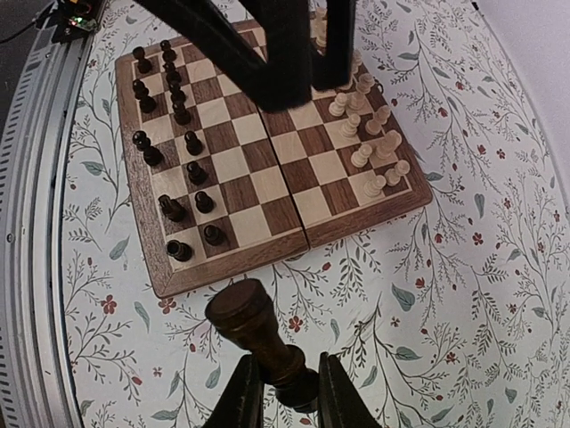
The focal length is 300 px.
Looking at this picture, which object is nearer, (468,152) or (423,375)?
(423,375)

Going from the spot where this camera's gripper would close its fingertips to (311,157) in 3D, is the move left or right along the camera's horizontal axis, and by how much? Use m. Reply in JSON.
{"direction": "right", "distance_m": 0.022}

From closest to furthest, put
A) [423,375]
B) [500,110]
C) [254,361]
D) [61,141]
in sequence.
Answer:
[254,361] → [423,375] → [61,141] → [500,110]

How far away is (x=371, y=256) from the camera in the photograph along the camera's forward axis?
29.6 centimetres

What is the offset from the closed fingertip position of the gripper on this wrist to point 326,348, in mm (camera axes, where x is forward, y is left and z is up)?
(176, -37, -77)

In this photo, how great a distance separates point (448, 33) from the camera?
408mm

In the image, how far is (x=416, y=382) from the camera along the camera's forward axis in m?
0.27

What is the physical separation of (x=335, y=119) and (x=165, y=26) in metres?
0.28

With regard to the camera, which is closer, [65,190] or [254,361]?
[254,361]

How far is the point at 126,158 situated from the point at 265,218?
0.15 m

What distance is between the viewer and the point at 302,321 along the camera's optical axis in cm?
27.3

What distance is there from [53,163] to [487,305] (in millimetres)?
541

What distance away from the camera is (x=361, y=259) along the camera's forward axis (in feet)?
0.96

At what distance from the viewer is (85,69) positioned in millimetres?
318

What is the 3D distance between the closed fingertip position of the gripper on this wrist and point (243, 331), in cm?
3.1

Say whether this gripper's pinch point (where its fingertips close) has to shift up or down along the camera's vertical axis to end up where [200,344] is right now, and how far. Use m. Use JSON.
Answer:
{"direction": "down", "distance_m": 0.071}

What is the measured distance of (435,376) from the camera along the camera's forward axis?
26.9cm

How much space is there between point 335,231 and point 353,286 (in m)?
0.06

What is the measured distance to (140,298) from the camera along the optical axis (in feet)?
0.86

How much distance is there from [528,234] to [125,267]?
49.6 centimetres

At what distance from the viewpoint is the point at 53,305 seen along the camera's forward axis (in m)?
0.24

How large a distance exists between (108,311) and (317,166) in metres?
0.25

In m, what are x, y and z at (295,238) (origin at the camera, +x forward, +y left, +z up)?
(0.266, -0.008, -0.023)

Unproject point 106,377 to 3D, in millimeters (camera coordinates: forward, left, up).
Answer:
(236, 180, -165)

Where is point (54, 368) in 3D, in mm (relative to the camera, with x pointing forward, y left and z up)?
(228, 247, -167)

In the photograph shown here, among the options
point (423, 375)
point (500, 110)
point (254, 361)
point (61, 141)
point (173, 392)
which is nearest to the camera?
point (254, 361)

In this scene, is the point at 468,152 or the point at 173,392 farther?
the point at 468,152
